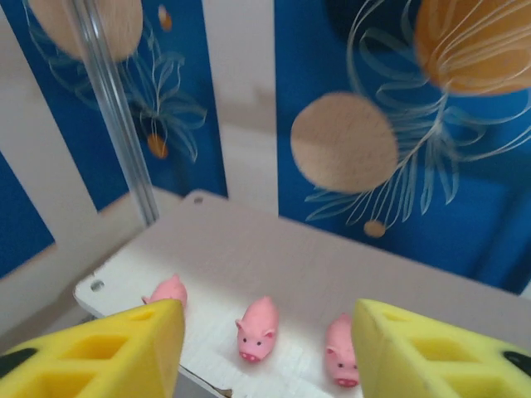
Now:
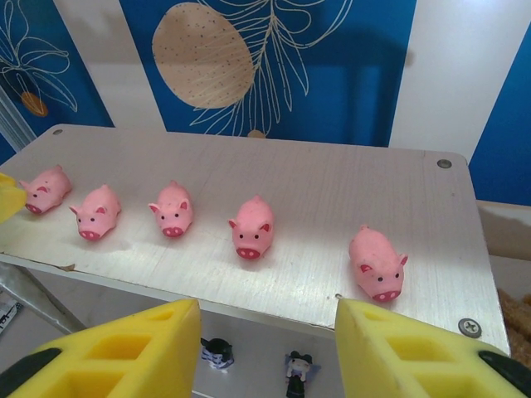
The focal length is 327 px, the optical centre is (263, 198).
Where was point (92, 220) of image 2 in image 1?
[257, 343]
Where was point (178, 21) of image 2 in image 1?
[330, 107]
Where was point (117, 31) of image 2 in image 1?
[262, 105]
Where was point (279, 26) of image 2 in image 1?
[440, 135]
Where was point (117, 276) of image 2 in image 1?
out of view
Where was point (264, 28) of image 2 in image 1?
[422, 133]
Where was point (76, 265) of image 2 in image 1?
[233, 392]
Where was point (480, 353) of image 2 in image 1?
on the gripper
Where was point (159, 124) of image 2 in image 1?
[273, 191]
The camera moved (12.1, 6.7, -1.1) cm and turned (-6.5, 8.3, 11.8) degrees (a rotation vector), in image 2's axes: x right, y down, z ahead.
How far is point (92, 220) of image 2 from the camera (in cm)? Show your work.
Match in image 1: (257, 343)
Lens distortion: small
Without the rotation = (257, 343) rotated by (6.5, -8.3, -11.8) degrees = (236, 305)
Parallax in x = 236 - 92 = 144 px
Pixels from centre = 236 - 263 = -27 px
Depth = (focal length * move right - pixels from centre * move ahead) / parallax = (327 * 12.1 - (-27) * (-1.1)) / 144 = (3956.7 - 29.7) / 144 = 3927 / 144 = 27.3 cm
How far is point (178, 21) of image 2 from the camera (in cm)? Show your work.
Match in image 1: (330, 107)
Lens distortion: small
Without the rotation = (330, 107) rotated by (6.5, -8.3, -11.8) degrees = (259, 60)
Parallax in x = 259 - 178 = 81 px
Pixels from centre = 259 - 263 = -4 px
Depth = (focal length * move right - pixels from centre * move ahead) / parallax = (327 * 12.1 - (-4) * (-1.1)) / 81 = (3956.7 - 4.4) / 81 = 3952.3 / 81 = 48.8 cm
